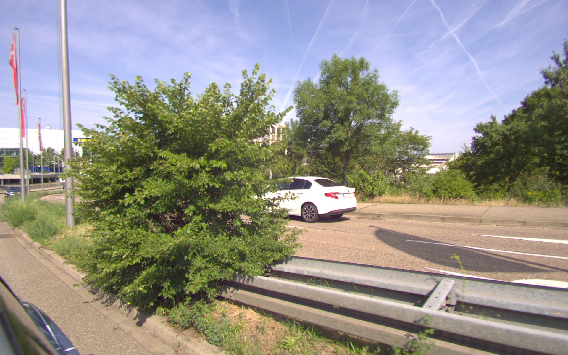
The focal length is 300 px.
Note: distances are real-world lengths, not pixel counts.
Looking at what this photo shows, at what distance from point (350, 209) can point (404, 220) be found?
2.50 meters

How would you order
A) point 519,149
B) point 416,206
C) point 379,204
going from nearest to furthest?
point 379,204, point 416,206, point 519,149

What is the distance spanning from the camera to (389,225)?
8.72m

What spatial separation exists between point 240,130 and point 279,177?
762mm

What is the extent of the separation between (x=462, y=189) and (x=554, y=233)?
16.5 ft

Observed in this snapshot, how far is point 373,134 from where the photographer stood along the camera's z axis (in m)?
14.0

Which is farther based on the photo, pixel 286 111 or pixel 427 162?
pixel 427 162

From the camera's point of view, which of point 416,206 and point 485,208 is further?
point 416,206

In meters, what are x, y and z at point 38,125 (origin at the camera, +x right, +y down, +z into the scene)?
(-36.68, -7.58, 44.84)

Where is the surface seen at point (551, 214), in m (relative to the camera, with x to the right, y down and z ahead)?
(7.69, 1.06, 8.34)

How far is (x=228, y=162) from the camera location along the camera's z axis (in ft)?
10.3

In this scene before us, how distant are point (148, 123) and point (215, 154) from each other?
92 cm

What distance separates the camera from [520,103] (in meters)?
41.6

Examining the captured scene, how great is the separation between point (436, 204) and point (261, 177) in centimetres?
1056

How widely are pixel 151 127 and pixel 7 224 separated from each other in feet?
38.8

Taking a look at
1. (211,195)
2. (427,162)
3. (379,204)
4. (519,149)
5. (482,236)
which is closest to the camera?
(211,195)

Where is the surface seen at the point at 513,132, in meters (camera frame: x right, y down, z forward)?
(11.98, -2.20, 15.09)

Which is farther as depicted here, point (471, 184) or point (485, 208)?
point (471, 184)

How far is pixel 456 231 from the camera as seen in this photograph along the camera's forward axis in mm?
7495

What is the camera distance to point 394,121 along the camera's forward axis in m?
13.9

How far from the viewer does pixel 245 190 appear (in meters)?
3.56

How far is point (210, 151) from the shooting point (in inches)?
145

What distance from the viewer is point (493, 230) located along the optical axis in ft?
24.6
